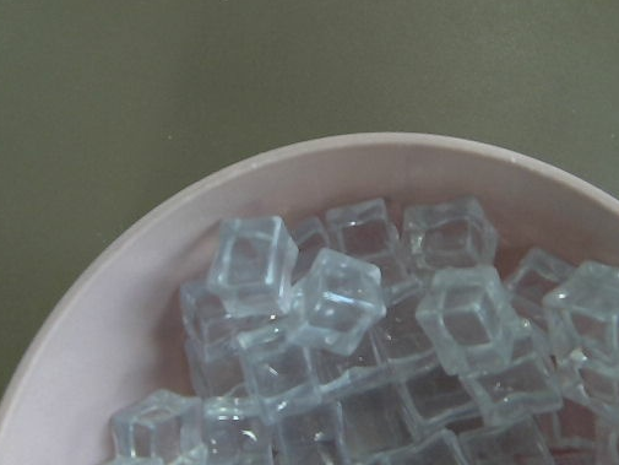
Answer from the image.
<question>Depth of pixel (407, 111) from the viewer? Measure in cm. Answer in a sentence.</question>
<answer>The distance from the camera to pixel (407, 111) is 26.0 centimetres.</answer>
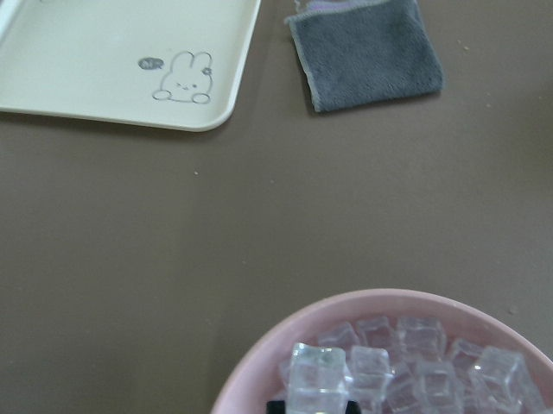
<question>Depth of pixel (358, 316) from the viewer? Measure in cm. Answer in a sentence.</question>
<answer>The distance from the camera to pixel (358, 316) is 23.8 centimetres.</answer>
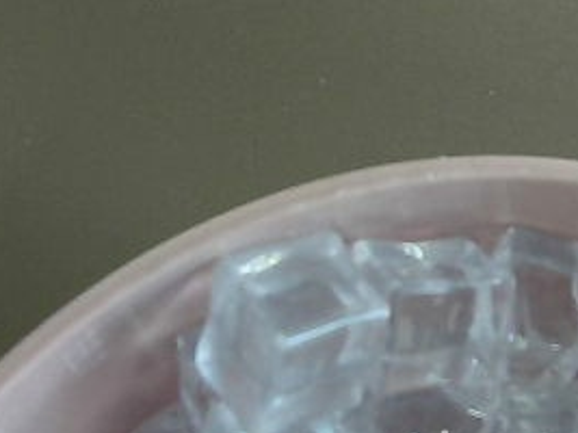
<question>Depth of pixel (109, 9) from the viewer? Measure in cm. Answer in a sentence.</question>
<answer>The distance from the camera to pixel (109, 9) is 25.2 centimetres.</answer>
